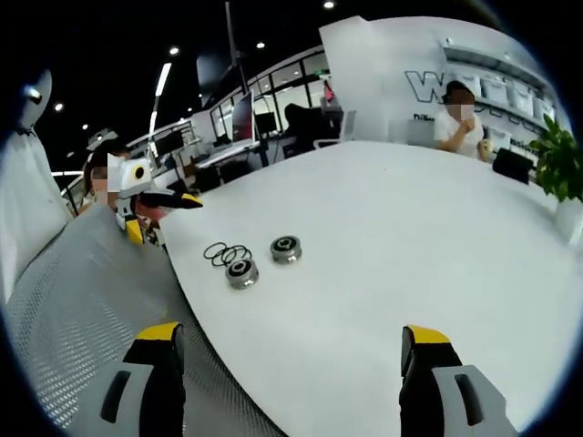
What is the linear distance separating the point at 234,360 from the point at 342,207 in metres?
0.308

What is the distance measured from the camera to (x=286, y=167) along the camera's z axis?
2.295 feet

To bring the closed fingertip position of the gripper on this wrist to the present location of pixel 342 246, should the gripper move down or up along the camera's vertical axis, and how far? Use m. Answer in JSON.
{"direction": "up", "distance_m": 0.042}

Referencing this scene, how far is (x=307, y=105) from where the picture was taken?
3.183 m

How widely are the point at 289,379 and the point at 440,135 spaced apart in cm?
259.5

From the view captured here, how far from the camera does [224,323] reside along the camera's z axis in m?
0.183

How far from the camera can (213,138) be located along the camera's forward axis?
14.320 feet

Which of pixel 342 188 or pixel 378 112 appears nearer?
pixel 342 188

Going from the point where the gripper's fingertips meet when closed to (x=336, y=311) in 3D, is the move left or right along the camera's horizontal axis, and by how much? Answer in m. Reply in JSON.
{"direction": "right", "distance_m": 0.038}

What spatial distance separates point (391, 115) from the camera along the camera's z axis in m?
1.885

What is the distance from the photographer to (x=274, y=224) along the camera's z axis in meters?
0.347

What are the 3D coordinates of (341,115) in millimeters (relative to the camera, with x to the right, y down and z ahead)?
(614, -1520, 2127)

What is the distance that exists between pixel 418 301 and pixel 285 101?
4.311m

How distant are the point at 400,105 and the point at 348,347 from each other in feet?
8.672

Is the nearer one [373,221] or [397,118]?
[373,221]

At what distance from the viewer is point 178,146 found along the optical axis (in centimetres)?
293.2

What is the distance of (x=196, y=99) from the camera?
3.531 meters

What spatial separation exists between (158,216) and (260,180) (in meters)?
0.364

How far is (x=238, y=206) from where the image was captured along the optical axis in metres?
0.458

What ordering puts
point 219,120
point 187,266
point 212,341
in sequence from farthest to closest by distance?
point 219,120 > point 187,266 > point 212,341

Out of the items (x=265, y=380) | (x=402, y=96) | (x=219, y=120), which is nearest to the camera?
(x=265, y=380)

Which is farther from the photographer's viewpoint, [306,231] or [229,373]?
[306,231]

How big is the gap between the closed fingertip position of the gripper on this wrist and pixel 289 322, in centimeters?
5.7

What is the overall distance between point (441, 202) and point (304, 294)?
340 mm

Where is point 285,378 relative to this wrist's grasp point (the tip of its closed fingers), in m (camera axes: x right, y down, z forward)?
(-0.011, 0.060, 0.001)

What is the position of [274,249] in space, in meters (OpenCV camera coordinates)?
(-0.025, 0.024, 0.253)

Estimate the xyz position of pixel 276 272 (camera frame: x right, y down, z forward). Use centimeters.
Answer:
(-2.2, 5.2, 24.0)
